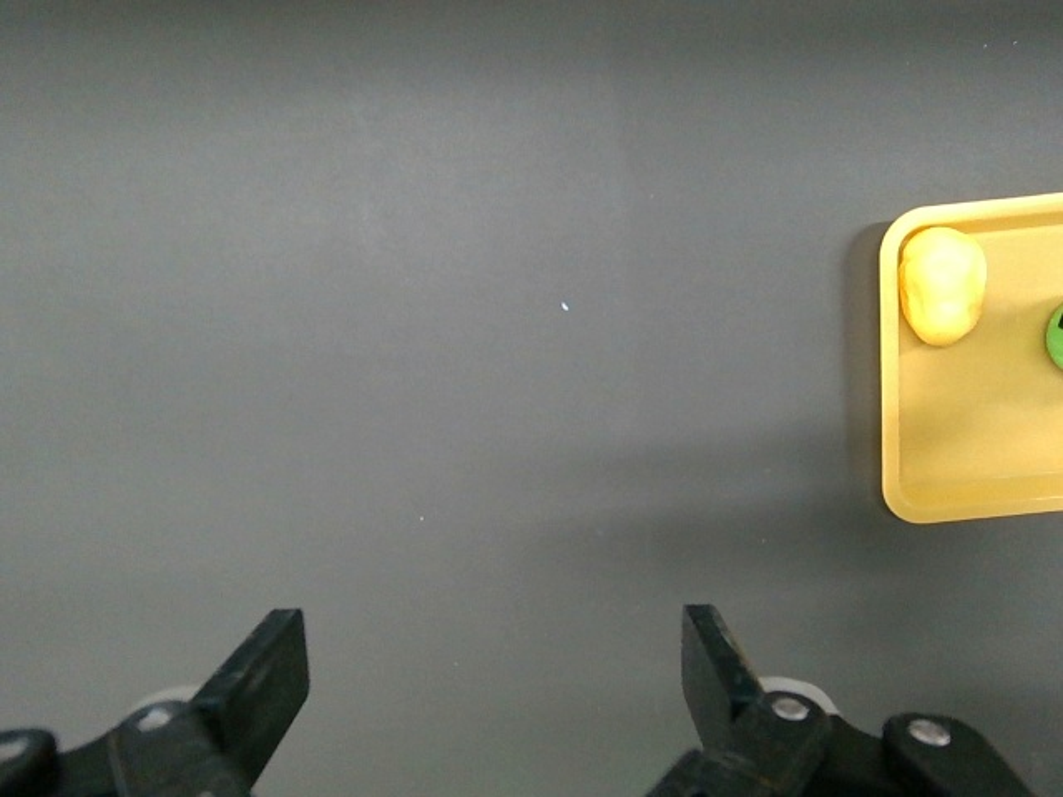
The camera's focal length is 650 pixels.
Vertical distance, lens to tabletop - 553 millimeters
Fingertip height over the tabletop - 400 millimeters
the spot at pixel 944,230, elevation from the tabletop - 39 millimeters
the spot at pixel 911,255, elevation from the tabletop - 36 millimeters
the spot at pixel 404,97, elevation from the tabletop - 0 millimeters
